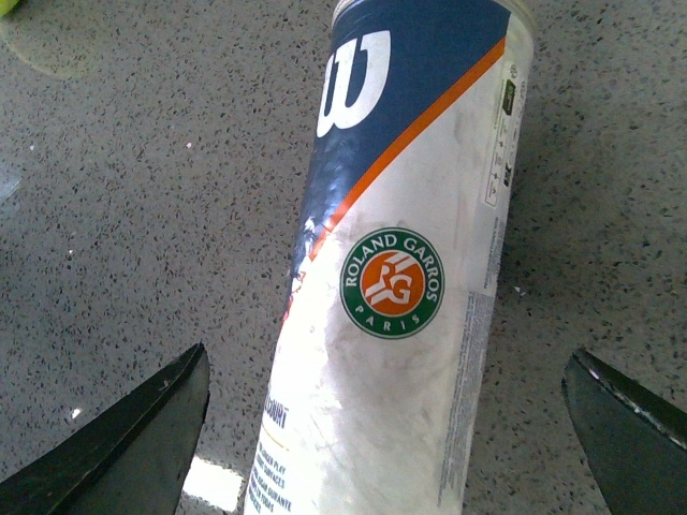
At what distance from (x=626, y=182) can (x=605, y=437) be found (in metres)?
0.123

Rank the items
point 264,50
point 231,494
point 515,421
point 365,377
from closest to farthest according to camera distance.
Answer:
point 365,377 < point 515,421 < point 231,494 < point 264,50

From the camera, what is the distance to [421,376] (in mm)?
108

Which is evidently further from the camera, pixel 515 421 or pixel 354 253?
pixel 515 421

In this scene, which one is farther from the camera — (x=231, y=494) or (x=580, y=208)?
(x=231, y=494)

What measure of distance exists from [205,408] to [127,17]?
0.265 metres

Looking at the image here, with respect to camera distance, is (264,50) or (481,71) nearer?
(481,71)

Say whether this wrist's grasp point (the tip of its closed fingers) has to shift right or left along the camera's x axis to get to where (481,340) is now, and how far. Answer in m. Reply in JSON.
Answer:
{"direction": "right", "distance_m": 0.030}

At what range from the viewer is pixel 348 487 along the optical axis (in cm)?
10.6

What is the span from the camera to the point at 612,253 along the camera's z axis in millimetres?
167

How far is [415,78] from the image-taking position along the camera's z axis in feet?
0.355

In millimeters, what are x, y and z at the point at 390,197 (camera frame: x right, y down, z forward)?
(12, -16, 108)

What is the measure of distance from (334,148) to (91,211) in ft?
0.639

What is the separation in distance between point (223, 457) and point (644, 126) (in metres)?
0.233

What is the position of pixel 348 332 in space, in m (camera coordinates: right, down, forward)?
(0.001, 0.018, 0.109)

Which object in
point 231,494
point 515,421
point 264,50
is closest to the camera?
point 515,421

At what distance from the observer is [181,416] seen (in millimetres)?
86

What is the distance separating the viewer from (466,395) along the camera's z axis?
0.115m

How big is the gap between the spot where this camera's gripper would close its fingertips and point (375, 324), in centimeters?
1.0

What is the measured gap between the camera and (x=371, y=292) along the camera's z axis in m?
0.108

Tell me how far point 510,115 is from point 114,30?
261 mm

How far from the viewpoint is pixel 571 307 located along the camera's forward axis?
168 mm

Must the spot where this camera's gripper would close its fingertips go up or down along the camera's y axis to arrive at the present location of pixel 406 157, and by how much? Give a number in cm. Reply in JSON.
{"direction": "up", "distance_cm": 4.9}

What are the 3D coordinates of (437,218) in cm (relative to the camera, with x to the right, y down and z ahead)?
(2.4, -1.1, 10.8)

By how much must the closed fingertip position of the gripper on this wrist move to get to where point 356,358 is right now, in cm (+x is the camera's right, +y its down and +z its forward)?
(-0.5, 0.2, 0.8)

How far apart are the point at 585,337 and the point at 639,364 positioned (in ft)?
0.066

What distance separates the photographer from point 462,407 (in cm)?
11.4
